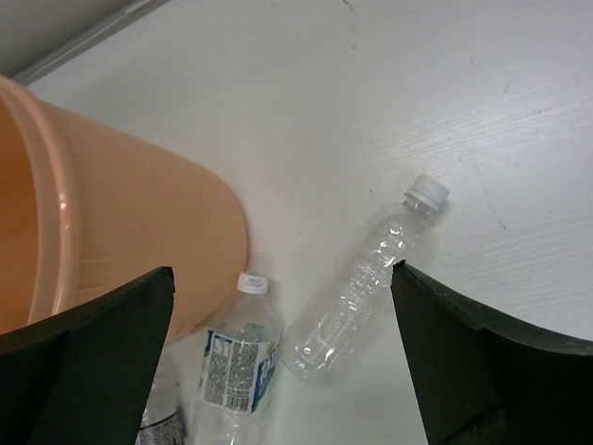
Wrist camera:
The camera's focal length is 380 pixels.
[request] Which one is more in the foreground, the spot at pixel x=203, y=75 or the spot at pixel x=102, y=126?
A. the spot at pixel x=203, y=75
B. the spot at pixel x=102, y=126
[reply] B
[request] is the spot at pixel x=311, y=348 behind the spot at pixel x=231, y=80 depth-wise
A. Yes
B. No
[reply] B
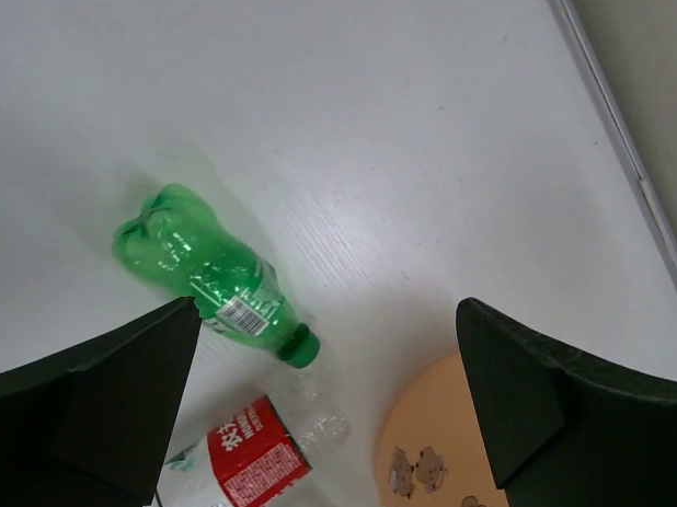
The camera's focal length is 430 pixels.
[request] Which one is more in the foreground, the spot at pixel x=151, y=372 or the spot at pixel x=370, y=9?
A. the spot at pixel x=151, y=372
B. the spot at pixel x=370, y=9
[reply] A
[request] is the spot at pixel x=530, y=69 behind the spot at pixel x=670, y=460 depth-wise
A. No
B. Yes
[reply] B
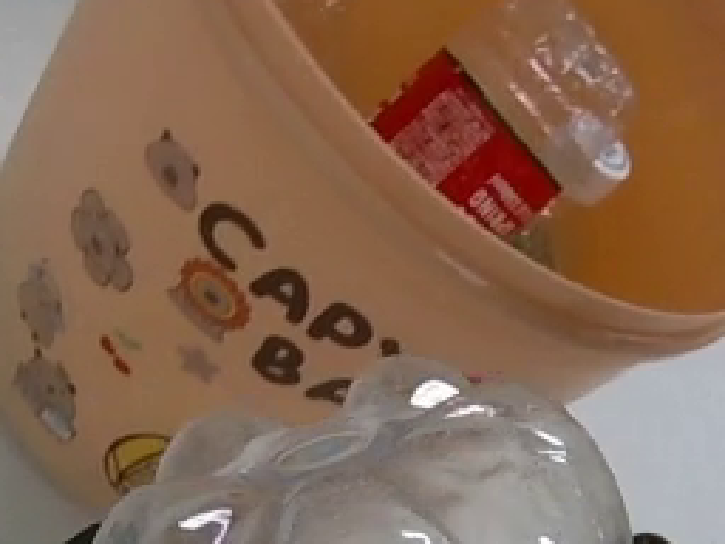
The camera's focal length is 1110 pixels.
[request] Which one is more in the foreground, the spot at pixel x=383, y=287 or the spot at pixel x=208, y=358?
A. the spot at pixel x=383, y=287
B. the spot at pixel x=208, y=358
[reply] A
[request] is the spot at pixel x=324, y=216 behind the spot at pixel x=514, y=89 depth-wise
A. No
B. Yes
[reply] A
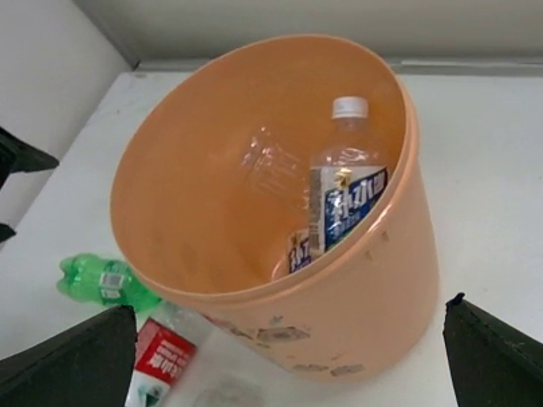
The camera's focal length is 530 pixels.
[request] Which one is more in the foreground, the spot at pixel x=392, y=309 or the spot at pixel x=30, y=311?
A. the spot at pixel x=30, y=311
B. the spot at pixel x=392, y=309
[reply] B
